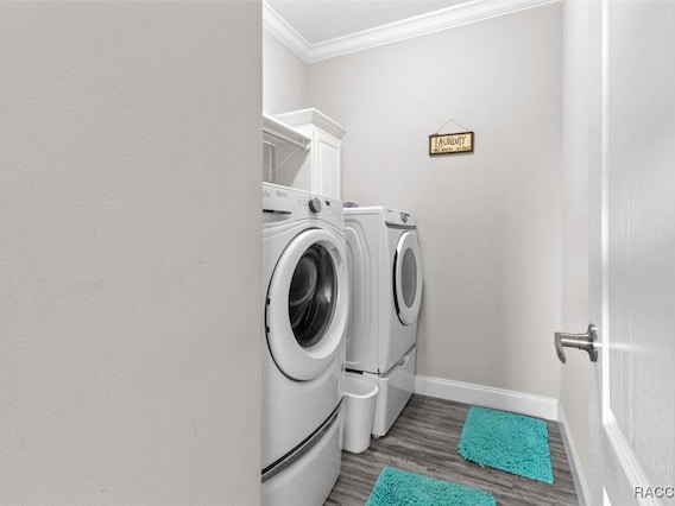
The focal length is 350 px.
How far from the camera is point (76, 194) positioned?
43 centimetres

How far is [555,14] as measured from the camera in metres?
2.10

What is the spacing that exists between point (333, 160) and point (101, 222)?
7.34ft

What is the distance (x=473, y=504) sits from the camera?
1397 millimetres

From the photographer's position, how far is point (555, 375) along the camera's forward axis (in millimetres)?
2115

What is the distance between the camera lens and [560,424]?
6.61 feet

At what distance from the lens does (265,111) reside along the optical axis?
2.46m

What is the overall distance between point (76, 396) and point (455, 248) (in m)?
2.27

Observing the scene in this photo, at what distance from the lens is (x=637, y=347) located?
1.33 ft

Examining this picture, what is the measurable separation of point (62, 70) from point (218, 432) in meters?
0.59

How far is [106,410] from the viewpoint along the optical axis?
1.51ft

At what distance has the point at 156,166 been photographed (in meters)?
0.53

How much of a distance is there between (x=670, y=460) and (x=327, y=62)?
3032mm

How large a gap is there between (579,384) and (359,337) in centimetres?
100

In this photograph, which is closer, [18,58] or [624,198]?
[18,58]

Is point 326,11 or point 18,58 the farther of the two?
point 326,11

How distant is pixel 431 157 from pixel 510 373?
151cm

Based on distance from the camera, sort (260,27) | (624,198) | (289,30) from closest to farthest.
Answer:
1. (624,198)
2. (260,27)
3. (289,30)

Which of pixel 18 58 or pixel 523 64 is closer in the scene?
pixel 18 58

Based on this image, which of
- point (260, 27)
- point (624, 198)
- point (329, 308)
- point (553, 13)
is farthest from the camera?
point (553, 13)

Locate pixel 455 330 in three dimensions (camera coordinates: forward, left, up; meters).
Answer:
(2.40, -0.80, -0.53)

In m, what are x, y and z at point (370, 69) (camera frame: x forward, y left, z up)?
(2.64, -0.24, 1.37)

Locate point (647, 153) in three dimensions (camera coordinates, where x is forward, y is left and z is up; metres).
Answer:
(0.37, -0.33, 0.11)
